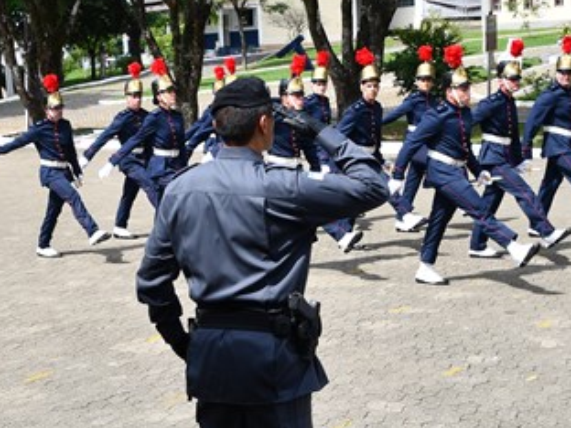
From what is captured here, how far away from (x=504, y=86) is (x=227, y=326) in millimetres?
7811

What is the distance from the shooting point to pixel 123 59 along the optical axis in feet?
255

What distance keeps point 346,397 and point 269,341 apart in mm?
3321

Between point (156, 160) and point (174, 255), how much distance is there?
9270 mm

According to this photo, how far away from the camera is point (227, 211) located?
4.20 metres

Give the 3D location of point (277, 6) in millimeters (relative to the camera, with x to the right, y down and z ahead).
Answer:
(-446, -10494, 65209)

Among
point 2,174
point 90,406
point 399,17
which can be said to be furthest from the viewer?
point 399,17

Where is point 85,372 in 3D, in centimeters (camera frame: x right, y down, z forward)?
(-129, 102, 820)

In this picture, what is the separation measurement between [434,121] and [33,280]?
153 inches

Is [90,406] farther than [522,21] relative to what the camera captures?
No

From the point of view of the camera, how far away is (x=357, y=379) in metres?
7.82

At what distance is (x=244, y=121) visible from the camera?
4262mm

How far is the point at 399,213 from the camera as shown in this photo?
13.6 metres

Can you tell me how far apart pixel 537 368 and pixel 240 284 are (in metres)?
4.19

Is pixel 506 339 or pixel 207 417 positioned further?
pixel 506 339

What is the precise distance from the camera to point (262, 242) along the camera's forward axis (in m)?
4.19

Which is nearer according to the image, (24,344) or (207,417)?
(207,417)

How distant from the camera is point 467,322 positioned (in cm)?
932

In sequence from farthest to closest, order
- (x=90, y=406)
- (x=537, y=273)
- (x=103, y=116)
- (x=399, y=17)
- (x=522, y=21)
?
(x=399, y=17) → (x=522, y=21) → (x=103, y=116) → (x=537, y=273) → (x=90, y=406)

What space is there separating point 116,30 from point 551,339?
174 ft

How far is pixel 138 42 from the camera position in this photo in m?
64.1

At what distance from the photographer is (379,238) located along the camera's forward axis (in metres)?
13.4

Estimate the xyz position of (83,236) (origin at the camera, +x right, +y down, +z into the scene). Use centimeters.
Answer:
(-227, 26, 1431)
